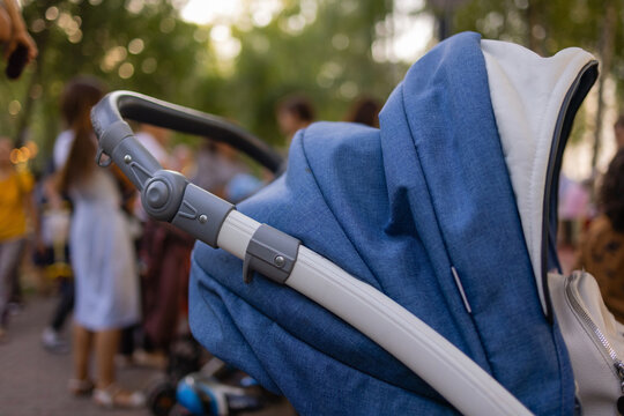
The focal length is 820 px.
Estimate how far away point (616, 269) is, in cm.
122.3
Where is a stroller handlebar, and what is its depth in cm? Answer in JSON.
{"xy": [179, 123], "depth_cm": 109.1}
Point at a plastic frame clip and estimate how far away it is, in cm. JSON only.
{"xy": [270, 254], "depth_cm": 83.0}
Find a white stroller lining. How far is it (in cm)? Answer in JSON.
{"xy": [529, 126], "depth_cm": 84.2}
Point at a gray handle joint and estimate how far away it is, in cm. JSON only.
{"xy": [201, 214], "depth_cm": 85.3}
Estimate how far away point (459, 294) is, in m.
0.817
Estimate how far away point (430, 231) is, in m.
0.830
